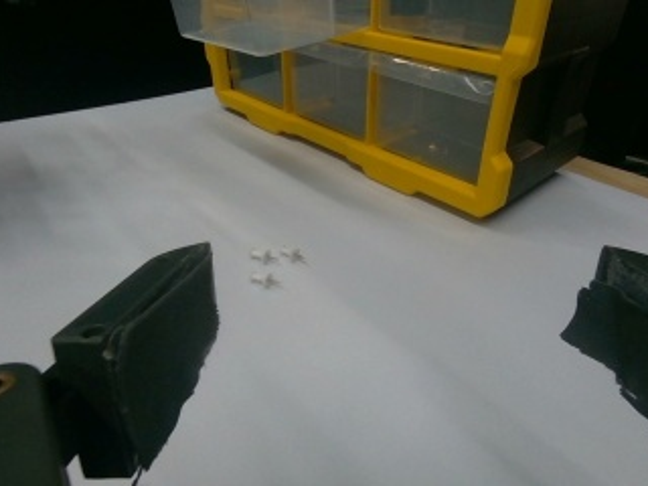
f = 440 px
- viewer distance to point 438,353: 22.6 cm
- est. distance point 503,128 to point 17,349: 31.4 cm
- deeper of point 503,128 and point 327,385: point 503,128
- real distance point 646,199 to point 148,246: 40.2 cm
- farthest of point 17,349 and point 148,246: point 148,246
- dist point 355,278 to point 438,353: 7.6 cm
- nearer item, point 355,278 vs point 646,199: point 355,278
